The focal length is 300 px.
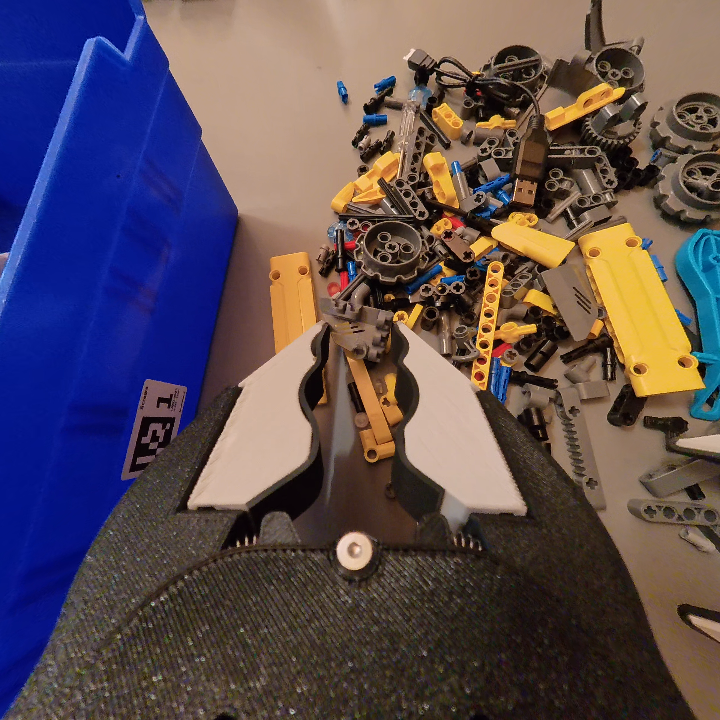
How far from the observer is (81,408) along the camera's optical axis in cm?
9.5

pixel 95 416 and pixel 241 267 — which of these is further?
pixel 241 267

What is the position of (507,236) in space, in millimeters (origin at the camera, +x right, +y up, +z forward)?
(79, 66, 162)

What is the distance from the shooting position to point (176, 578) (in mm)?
51

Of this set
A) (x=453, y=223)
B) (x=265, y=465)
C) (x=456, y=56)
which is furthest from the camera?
(x=456, y=56)

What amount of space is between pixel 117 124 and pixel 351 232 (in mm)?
109

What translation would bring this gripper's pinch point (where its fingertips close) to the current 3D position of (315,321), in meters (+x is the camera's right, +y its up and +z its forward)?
(-0.025, 0.007, 0.013)

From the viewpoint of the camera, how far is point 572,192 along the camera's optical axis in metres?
0.172

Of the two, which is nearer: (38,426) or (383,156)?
(38,426)

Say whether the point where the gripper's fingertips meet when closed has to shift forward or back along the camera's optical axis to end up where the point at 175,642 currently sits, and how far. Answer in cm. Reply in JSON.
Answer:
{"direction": "back", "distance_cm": 11.1}

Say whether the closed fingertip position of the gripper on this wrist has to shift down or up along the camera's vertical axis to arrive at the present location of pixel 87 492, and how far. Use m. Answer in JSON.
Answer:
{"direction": "down", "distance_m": 0.059}

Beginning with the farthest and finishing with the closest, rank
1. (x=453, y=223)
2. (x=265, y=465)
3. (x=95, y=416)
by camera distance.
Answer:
1. (x=453, y=223)
2. (x=95, y=416)
3. (x=265, y=465)

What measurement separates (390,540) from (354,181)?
7.89 inches

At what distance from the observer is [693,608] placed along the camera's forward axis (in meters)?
0.102

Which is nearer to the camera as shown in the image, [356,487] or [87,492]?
[87,492]

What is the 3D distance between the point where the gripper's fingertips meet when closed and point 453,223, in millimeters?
87

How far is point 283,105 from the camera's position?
0.211 m

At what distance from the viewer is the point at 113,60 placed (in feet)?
0.303

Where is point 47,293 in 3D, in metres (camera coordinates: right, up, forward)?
(-0.083, 0.018, 0.080)

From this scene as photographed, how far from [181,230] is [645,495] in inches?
9.62

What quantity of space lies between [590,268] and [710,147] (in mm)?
96

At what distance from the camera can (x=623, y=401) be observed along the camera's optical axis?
0.145m

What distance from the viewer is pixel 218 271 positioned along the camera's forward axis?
0.566 ft

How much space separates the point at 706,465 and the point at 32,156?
36.6cm

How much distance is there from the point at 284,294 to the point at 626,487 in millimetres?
195

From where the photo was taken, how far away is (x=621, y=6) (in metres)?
0.204

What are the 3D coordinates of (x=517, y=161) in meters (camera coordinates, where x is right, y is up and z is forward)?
(0.086, 0.108, 0.164)
